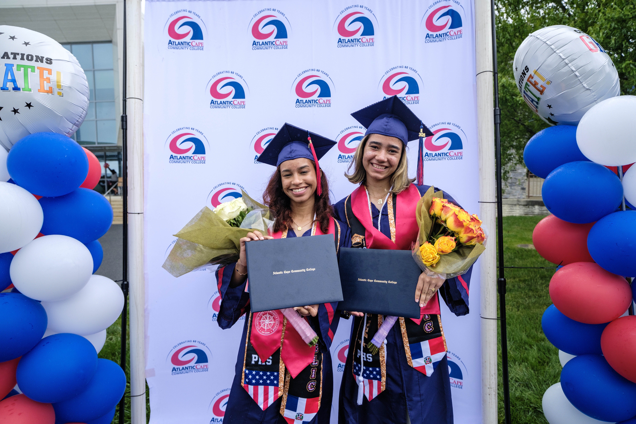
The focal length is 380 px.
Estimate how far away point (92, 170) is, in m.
2.383
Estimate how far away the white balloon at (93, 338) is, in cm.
235.2
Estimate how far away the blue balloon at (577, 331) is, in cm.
206.8
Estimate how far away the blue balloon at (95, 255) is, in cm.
234.2
